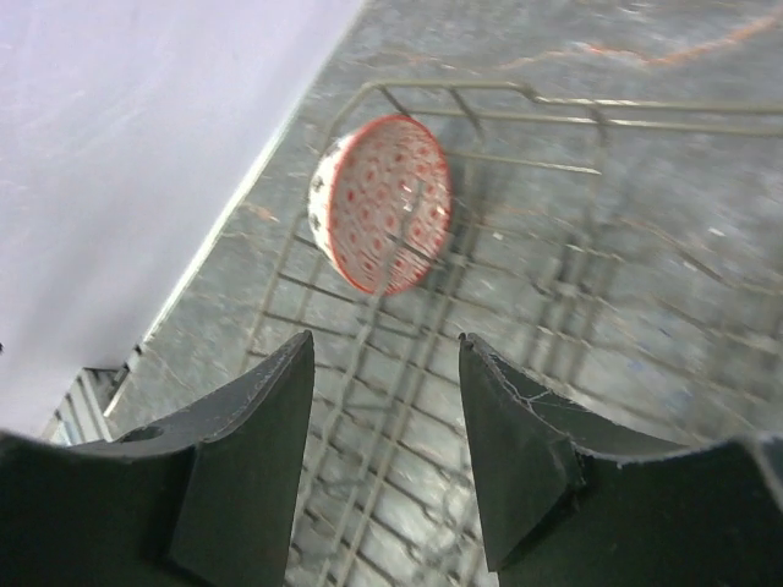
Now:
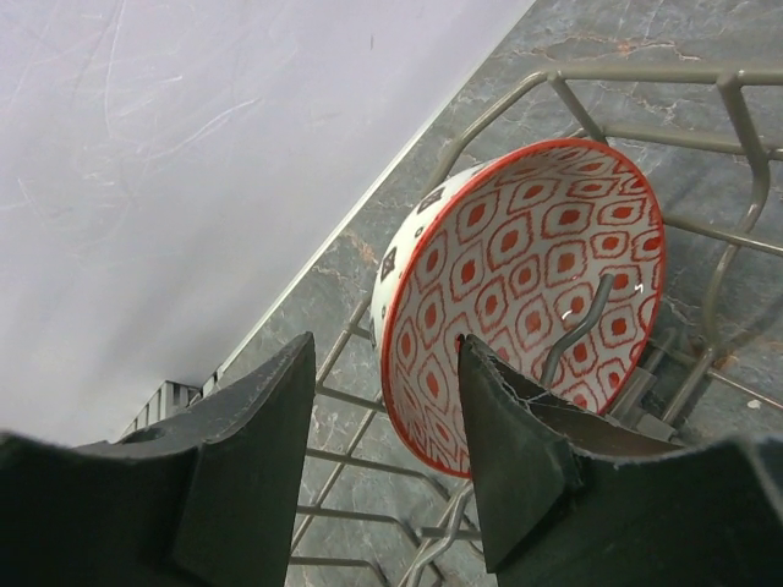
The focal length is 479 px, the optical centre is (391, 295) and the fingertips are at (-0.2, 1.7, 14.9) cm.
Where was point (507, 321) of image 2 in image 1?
[375, 221]
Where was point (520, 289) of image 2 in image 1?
[379, 203]
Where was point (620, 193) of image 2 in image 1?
[420, 141]
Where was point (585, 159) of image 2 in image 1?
[400, 124]
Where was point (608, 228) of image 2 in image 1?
[417, 160]
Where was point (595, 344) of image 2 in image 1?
[422, 224]
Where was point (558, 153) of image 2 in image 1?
[388, 123]
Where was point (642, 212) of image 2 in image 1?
[432, 150]
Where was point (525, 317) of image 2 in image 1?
[384, 218]
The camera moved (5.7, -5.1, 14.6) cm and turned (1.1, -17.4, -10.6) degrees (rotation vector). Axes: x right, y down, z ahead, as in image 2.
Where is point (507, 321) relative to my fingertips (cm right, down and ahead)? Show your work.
In image 1: (375, 221)
Lens distortion: small
With the camera's turn undone = (375, 221) rotated by (-1.1, 17.4, 10.6) degrees = (537, 240)
Disparity in y = 240 - 321 = -81 px
Pixels from centre = 240 - 295 = -55 px
Depth = (focal length * move down - pixels from centre * move ahead) / disparity = (479 * (-5.1) - (-55) * 14.6) / (-81) = (-2442.9 - (-803)) / (-81) = -1639.9 / (-81) = 20.2 cm
Right of the camera = (x - centre x) * depth / focal length = (507 - 391) * 20.2 / 479 = 4.9 cm
Down from the camera = (y - centre y) * depth / focal length = (321 - 295) * 20.2 / 479 = 1.1 cm
From the fingertips = (right, down, depth) - fingertips = (4.9, 1.1, 20.2) - (-0.2, 1.7, 14.9) = (5.1, -0.6, 5.3) cm
Would closing now pinch that exact spot? no
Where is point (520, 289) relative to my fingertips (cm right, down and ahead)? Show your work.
In image 1: (379, 203)
Lens distortion: small
With the camera's turn undone = (379, 203) rotated by (-1.1, 17.4, 10.6) degrees = (544, 222)
Disparity in y = 222 - 289 = -67 px
Pixels from centre = 222 - 295 = -73 px
Depth = (focal length * move down - pixels from centre * move ahead) / disparity = (479 * (-5.1) - (-73) * 14.6) / (-67) = (-2442.9 - (-1065.8)) / (-67) = -1377.1 / (-67) = 20.6 cm
Right of the camera = (x - centre x) * depth / focal length = (520 - 391) * 20.6 / 479 = 5.5 cm
Down from the camera = (y - centre y) * depth / focal length = (289 - 295) * 20.6 / 479 = -0.3 cm
From the fingertips = (right, down, depth) - fingertips = (5.5, -0.3, 20.6) - (-0.2, 1.7, 14.9) = (5.7, -2.0, 5.7) cm
Would closing now pinch that exact spot? no
